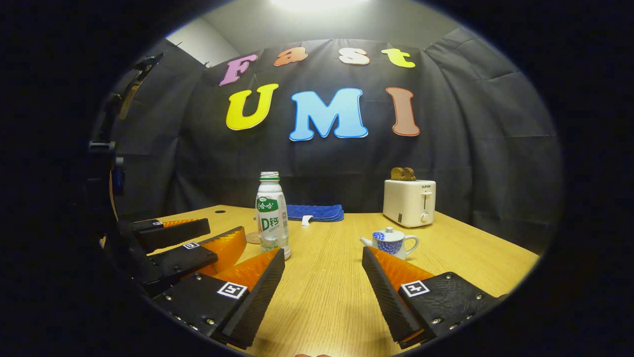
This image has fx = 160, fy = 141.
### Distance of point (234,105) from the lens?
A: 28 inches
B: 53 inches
A: 28 inches

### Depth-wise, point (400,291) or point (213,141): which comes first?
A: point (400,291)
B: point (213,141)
A: point (400,291)

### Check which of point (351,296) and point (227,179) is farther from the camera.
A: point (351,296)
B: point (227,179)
B: point (227,179)

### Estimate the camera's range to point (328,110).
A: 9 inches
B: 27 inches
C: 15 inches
B: 27 inches

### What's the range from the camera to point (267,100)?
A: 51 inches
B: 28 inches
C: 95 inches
B: 28 inches

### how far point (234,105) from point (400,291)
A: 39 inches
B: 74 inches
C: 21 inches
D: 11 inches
A: 39 inches

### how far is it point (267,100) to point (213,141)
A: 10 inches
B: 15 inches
B: 15 inches

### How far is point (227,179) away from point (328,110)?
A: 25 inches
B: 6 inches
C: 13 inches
A: 25 inches

